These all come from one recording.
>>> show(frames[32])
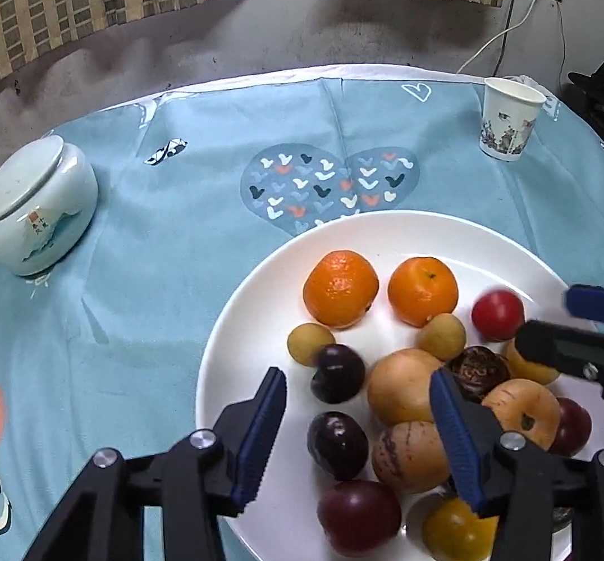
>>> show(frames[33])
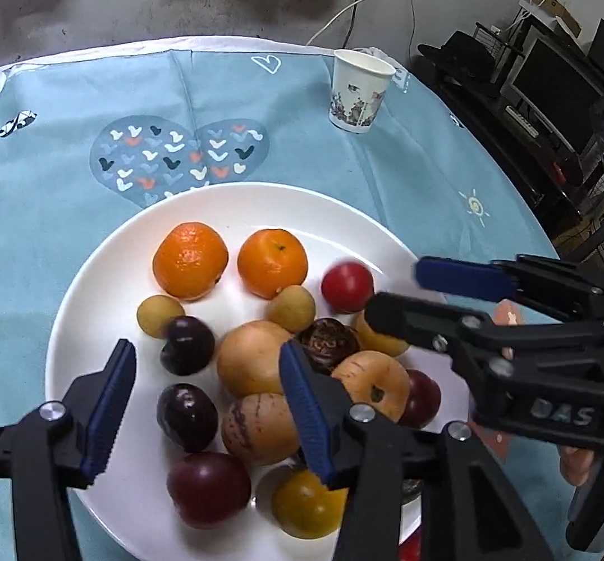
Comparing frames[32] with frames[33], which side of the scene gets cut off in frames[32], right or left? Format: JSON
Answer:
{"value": "right"}
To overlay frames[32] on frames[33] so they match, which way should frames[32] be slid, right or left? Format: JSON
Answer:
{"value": "left"}
